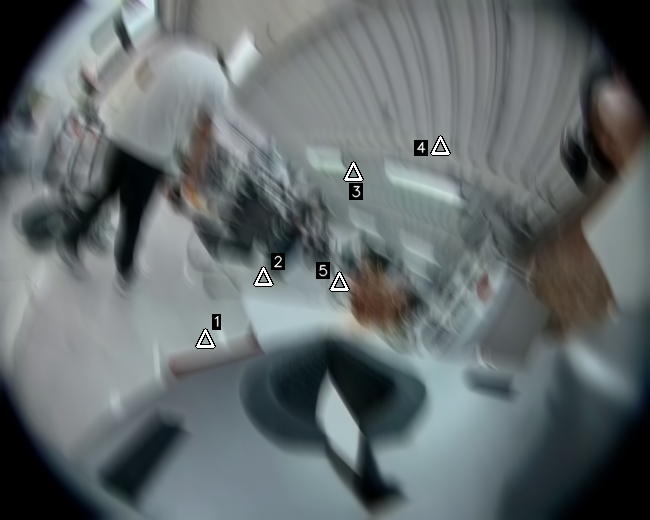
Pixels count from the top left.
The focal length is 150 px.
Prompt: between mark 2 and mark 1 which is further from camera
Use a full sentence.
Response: Of mark 2 and mark 1, the one farther from the camera is mark 2.

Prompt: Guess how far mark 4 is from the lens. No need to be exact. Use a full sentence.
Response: In this image, the depth of mark 4 is roughly 151 cm.

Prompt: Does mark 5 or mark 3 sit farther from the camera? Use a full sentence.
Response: Of mark 5 and mark 3, the more remote from the camera is mark 3.

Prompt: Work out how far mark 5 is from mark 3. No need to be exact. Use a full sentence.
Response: Mark 5 and mark 3 sit about 300 cm from each other.

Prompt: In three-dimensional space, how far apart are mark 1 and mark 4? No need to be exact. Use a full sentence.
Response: The estimated distance from mark 4 to mark 1 is 316 cm.

